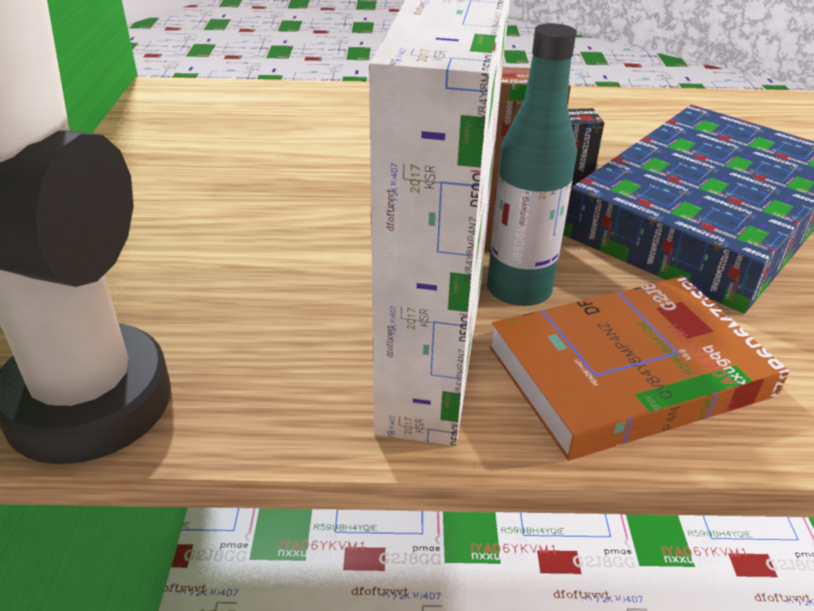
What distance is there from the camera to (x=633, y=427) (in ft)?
1.730

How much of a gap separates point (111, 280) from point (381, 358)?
31.9cm

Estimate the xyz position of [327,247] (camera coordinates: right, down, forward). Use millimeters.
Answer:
(-78, -57, 725)

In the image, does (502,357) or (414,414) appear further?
(502,357)

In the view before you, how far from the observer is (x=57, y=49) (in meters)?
0.814

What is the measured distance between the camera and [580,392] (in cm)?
53.8

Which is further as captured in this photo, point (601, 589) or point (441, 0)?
point (601, 589)

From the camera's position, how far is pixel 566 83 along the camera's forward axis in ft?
1.815

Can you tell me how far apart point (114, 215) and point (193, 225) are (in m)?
0.292

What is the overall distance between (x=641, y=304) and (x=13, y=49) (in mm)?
481

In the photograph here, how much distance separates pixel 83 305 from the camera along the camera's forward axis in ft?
1.554

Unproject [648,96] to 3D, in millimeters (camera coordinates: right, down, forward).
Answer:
(333, -288, 1028)

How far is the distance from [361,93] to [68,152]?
65.4 cm

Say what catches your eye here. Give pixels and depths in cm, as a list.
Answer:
- bottle (535,177): 57.9 cm

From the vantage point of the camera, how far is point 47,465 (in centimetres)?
51.1

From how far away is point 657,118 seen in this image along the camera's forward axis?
3.192ft

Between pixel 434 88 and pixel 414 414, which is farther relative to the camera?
pixel 414 414

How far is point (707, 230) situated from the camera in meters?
0.658
